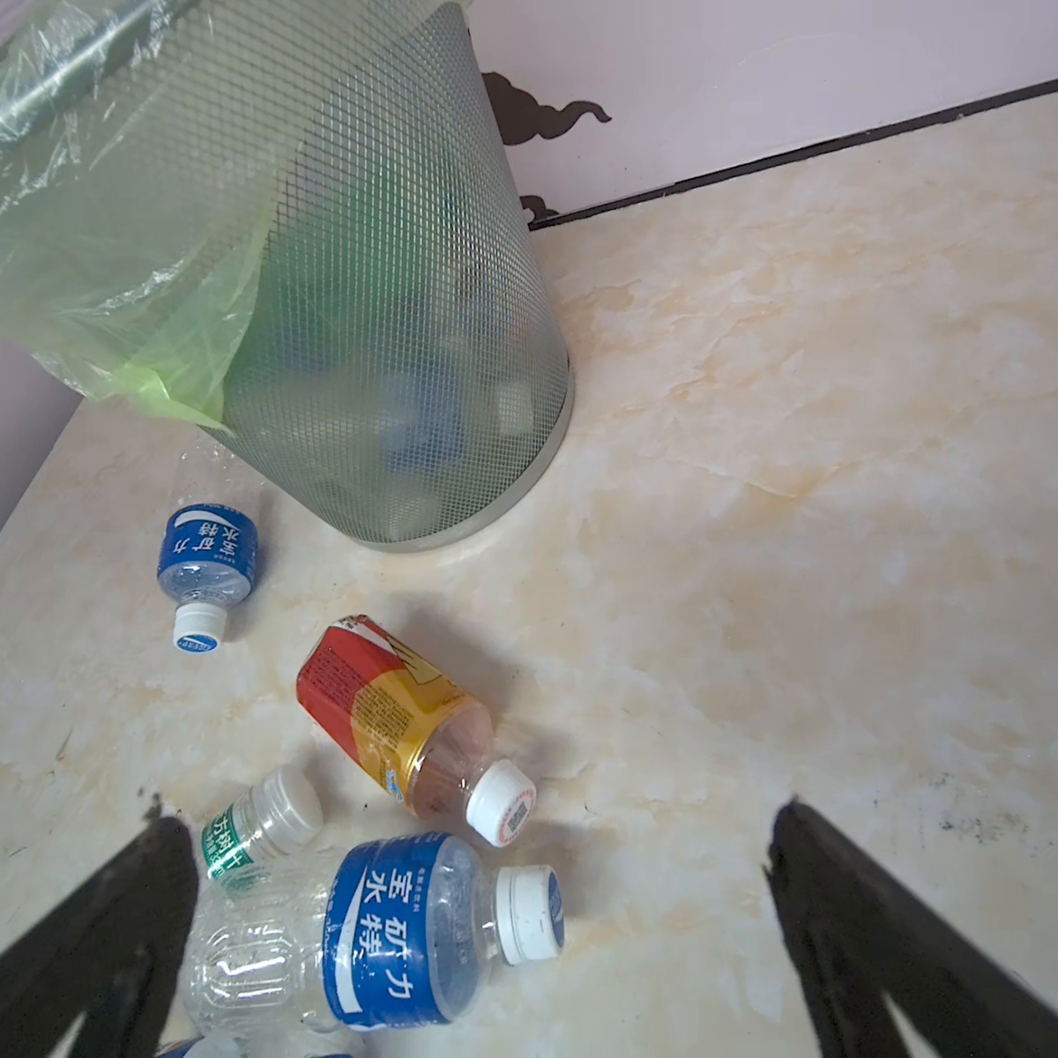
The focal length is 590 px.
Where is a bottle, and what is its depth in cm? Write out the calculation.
Location: (408, 725)
Edges: (312, 653), (525, 819)
Span in the image = √((525 - 312)² + (819 - 653)²) = 270 px
Actual span ≈ 13.2 cm
Depth = focal length · actual span / span in the image = 590 · 13.2 / 270 = 28.8 cm
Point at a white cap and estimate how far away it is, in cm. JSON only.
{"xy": [502, 799], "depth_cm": 25.3}
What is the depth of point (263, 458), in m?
0.312
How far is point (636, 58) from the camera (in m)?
0.450
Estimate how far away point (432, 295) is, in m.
0.269
